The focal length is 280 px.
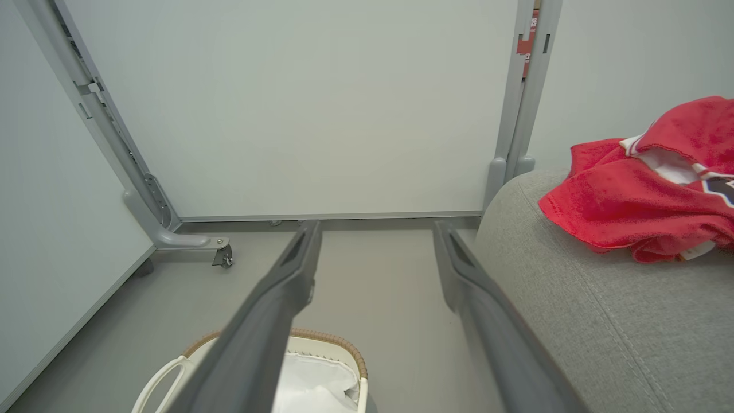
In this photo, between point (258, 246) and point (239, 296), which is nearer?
point (239, 296)

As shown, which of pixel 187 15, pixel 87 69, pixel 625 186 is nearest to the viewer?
pixel 625 186

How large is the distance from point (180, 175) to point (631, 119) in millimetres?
1156

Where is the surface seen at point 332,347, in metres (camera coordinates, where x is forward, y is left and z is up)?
(0.431, 0.052, -0.219)

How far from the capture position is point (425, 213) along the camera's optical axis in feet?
2.634

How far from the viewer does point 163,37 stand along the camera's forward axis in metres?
0.602

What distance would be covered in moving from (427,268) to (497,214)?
0.324m

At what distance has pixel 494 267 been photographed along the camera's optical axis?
1.331ft

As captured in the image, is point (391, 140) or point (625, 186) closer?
point (625, 186)

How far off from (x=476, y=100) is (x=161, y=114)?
0.773 metres

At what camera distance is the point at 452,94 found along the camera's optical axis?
625mm

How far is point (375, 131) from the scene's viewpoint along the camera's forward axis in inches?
26.98

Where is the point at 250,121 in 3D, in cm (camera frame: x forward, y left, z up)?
(69.6, 28.9, 20.8)

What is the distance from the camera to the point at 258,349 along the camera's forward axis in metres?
0.064

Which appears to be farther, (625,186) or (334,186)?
(334,186)

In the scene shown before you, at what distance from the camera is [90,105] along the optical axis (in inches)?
24.78

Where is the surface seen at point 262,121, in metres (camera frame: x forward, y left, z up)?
(0.696, 0.259, 0.207)

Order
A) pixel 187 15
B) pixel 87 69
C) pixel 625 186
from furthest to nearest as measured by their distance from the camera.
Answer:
pixel 87 69 > pixel 187 15 > pixel 625 186

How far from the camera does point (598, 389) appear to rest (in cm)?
21.5

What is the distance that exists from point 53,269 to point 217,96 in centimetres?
49.5

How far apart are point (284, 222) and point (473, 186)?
1.991ft

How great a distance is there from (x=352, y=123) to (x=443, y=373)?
1.835 feet

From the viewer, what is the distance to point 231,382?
0.185 feet
